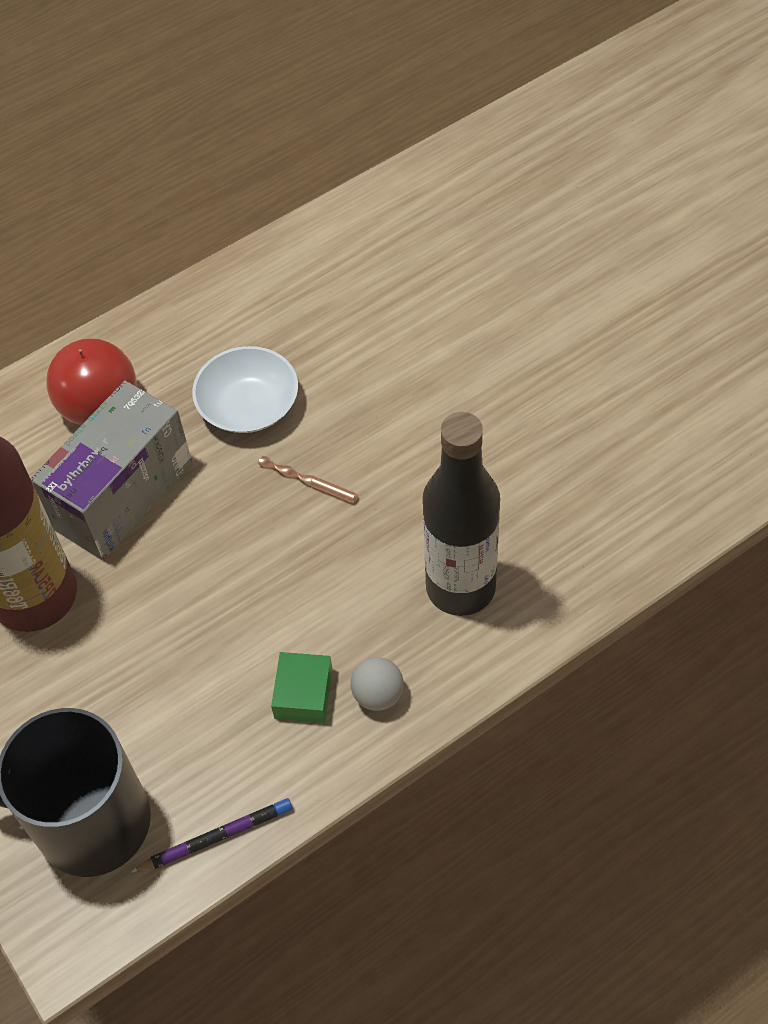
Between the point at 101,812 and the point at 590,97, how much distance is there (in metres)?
0.931

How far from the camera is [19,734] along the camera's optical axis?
1.050m

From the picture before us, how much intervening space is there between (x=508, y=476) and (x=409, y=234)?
0.304 m

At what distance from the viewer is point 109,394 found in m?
1.280

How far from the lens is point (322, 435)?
1.314 metres

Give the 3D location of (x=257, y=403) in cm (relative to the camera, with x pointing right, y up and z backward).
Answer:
(-11.7, 10.1, -133.1)

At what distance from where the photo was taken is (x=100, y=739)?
109.1 cm

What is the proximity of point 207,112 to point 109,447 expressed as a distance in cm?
159.2

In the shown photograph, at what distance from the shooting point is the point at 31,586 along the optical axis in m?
1.164

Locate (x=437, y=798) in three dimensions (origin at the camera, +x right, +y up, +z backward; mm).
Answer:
(72, -386, -1936)

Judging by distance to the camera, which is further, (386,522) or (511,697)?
(386,522)

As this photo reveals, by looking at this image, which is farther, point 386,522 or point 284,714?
point 386,522

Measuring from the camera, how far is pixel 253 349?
1337 millimetres

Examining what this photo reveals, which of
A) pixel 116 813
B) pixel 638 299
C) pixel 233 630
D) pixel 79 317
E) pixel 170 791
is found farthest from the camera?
pixel 79 317

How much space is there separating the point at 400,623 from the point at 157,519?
0.241 m

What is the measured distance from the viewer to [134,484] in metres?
1.234

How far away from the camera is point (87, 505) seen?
1.188 metres
